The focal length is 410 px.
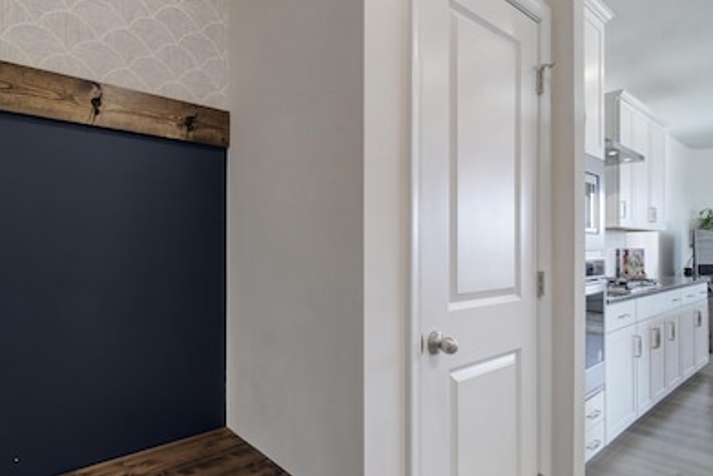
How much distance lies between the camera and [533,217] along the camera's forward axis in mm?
1683

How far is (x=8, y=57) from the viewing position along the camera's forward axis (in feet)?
3.49

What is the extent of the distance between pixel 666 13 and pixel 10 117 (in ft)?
12.2

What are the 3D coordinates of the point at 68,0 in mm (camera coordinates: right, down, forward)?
(-941, -770, 1185)

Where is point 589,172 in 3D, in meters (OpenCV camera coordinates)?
(1.37, -0.39, 2.83)

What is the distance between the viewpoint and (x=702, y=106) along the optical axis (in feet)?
16.8

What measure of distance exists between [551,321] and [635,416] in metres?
1.96

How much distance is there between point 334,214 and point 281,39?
0.65 m

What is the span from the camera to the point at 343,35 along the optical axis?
110 cm

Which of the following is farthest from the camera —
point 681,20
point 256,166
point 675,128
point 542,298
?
point 675,128

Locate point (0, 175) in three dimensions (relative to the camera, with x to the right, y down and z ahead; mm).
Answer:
(-1062, -187, 1032)

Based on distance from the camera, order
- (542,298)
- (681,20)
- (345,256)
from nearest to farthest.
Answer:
(345,256), (542,298), (681,20)

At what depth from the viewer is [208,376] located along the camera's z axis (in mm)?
1485

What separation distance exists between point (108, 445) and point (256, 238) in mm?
869

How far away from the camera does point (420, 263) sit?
118 cm

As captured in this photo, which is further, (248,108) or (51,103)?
(248,108)

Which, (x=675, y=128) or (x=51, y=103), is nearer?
(x=51, y=103)

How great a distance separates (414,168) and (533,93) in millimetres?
810

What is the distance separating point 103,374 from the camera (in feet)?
3.99

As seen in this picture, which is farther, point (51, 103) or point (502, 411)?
point (502, 411)

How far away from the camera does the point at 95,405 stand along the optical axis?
1190 mm

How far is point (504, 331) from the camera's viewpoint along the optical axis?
4.97ft

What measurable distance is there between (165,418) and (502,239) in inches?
53.5
